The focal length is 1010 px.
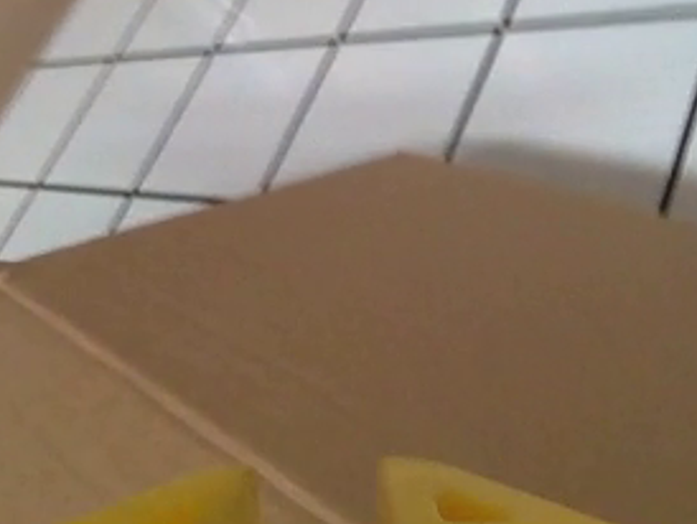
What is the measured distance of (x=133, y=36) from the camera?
64.4 centimetres

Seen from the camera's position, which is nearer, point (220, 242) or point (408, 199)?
point (220, 242)

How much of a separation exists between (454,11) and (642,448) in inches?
12.30

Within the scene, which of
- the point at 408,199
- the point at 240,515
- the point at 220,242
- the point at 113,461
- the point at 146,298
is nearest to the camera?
the point at 240,515

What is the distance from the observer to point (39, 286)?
0.841 feet

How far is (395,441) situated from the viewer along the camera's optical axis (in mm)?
194

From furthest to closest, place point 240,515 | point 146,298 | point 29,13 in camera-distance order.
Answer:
point 29,13 > point 146,298 > point 240,515

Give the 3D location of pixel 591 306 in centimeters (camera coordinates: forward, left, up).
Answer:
(26.0, -6.1, -1.1)

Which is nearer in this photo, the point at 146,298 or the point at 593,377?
the point at 593,377

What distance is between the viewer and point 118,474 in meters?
0.19

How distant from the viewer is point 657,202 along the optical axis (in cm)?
35.4

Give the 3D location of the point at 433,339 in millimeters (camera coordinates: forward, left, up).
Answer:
(237, -19, -17)

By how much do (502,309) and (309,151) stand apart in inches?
9.34

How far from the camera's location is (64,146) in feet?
2.03

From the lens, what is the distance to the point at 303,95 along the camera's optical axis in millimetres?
503

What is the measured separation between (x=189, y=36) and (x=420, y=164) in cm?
26.9

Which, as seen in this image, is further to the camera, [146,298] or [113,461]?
[146,298]

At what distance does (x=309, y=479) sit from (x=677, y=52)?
271mm

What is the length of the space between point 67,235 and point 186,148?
0.09m

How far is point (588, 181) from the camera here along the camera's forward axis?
1.230 feet

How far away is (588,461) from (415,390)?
3.8 cm

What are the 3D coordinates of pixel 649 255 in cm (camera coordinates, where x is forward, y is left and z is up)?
(29.5, -8.6, 0.2)

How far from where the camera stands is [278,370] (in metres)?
0.22
